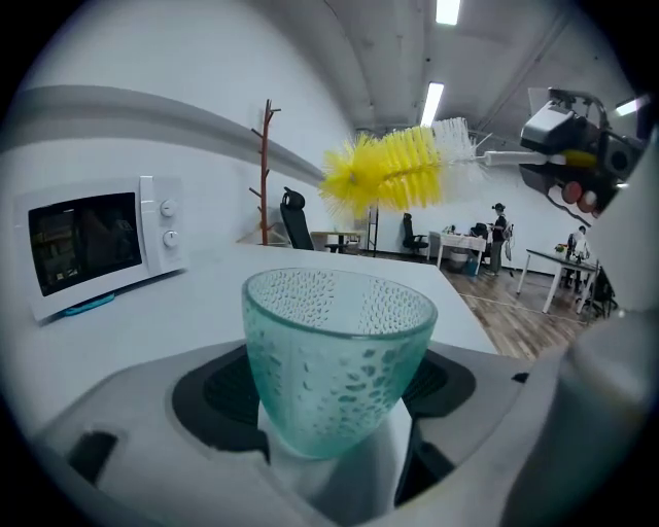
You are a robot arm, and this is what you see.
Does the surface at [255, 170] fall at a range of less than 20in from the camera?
no
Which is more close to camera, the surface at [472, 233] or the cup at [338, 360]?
the cup at [338, 360]
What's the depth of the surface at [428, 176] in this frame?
3.1in
